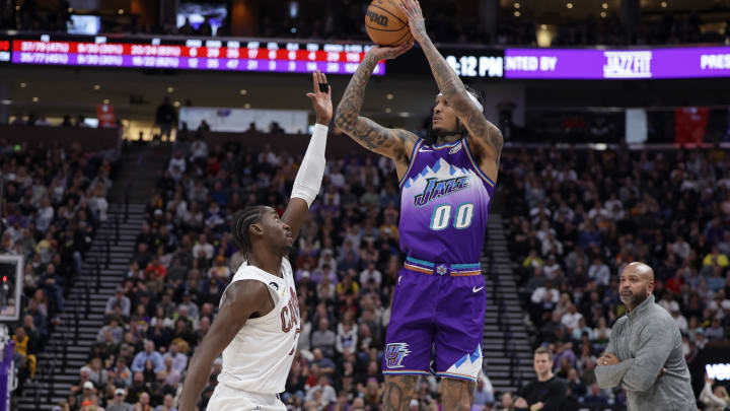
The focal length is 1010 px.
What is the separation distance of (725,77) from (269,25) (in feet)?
38.6

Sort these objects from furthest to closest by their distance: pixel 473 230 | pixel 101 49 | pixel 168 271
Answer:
pixel 101 49
pixel 168 271
pixel 473 230

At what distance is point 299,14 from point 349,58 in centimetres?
681

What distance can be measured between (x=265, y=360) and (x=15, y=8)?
2334 cm

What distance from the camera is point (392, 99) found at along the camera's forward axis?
29922mm

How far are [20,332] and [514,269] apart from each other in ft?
33.1

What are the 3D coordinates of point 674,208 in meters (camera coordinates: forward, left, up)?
(23.22, -7.10, -0.07)

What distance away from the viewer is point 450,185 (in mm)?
5949

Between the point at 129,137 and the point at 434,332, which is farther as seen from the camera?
the point at 129,137

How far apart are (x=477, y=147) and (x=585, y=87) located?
24.4 m

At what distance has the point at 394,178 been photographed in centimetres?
2334

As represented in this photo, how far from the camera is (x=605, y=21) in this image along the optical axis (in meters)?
28.8

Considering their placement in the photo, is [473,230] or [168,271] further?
[168,271]

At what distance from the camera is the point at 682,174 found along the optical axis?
79.4 feet

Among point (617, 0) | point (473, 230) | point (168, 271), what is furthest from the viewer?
point (617, 0)

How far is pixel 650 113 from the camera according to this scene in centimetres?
2658

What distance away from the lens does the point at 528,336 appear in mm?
19484

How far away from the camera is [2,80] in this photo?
1128 inches

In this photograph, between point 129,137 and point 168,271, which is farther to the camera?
point 129,137

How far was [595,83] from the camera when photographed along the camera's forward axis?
94.0 ft

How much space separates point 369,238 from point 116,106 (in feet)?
38.0

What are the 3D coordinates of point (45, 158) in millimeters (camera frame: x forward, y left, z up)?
(24594, 7762, 1132)

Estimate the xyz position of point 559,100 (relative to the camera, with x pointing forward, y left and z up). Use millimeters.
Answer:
(29875, -5723, 3078)
